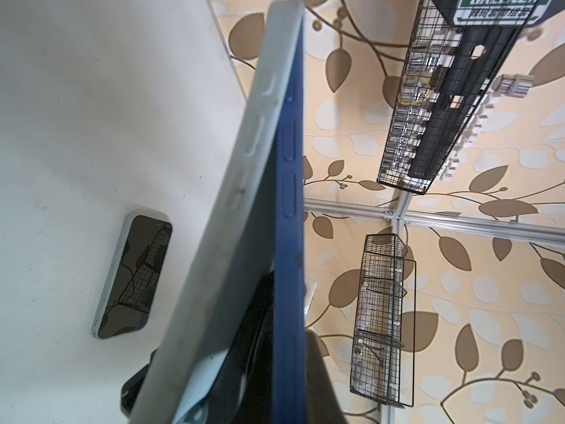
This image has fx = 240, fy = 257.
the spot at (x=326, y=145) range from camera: 64.8 centimeters
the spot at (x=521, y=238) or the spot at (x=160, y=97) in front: the spot at (x=160, y=97)
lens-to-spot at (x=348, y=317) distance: 71.0 centimeters
